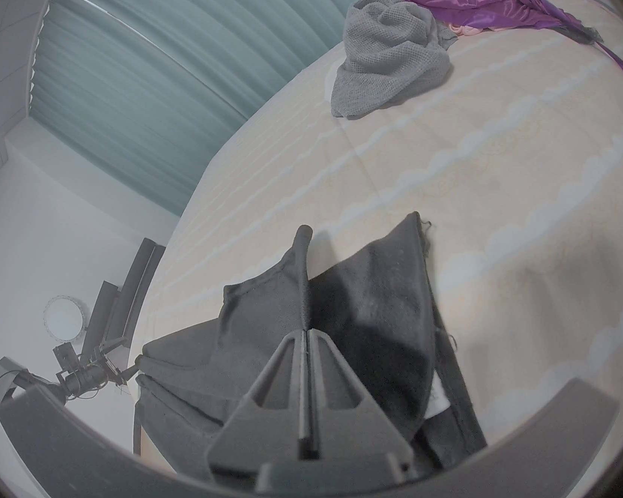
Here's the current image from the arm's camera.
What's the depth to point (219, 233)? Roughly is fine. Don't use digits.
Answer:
Thirty-five centimetres
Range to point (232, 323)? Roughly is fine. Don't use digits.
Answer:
Nineteen centimetres
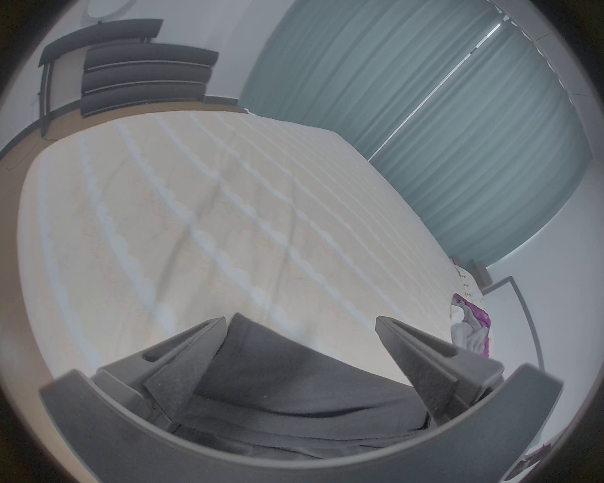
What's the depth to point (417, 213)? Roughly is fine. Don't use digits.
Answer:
One hundred twenty-seven centimetres
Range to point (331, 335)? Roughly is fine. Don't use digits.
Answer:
Eighteen centimetres
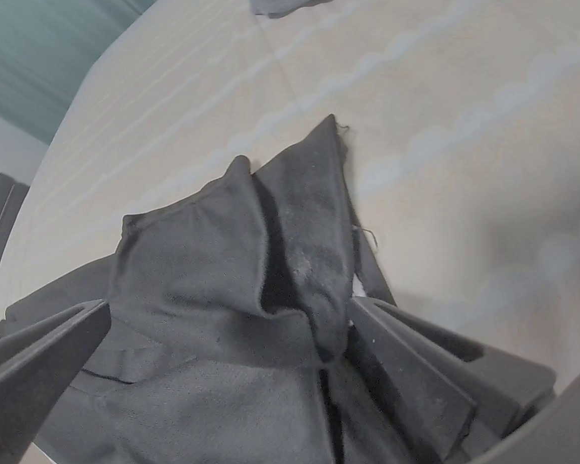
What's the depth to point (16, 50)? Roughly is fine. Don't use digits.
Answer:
Seventy-eight centimetres
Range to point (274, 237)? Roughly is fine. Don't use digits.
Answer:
Fourteen centimetres
